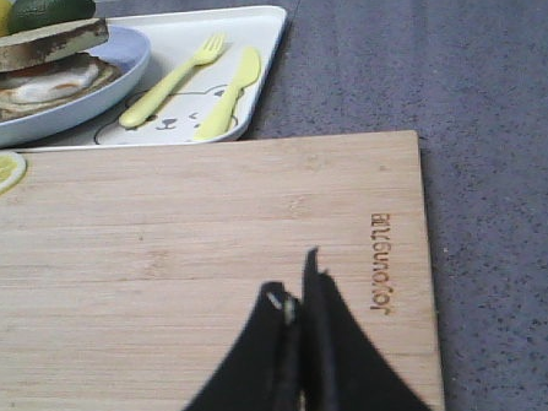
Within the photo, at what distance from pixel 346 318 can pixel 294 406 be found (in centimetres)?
1.7

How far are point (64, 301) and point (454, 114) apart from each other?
11.24 inches

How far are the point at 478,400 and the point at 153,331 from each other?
0.147m

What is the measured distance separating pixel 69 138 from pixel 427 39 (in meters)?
0.320

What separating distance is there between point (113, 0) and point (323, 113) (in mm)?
441

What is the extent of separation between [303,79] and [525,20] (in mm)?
214

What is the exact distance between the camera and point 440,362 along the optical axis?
254 millimetres

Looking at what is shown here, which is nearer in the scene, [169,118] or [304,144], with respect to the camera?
[304,144]

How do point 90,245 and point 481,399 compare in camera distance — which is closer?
point 481,399

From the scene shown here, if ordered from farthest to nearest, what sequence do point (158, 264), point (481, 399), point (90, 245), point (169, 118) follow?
point (169, 118) → point (90, 245) → point (158, 264) → point (481, 399)

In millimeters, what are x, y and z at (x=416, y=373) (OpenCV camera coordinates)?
(58, 68, 251)

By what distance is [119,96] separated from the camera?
0.485m

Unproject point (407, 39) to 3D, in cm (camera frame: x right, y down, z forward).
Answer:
(12.2, -15.1, 54.1)

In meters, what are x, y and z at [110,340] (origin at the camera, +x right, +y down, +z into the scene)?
(-0.076, 0.063, 0.292)

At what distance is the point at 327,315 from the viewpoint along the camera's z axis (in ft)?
0.318

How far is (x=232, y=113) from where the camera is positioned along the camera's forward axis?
1.541ft

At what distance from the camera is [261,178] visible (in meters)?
0.374

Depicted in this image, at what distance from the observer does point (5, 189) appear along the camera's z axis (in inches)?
16.00

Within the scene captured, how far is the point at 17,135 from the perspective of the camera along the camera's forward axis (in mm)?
444

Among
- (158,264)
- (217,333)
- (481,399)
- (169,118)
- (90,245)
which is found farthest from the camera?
(169,118)

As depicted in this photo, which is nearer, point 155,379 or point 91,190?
point 155,379

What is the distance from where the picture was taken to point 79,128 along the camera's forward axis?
0.496 metres

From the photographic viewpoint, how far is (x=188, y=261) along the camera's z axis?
326mm
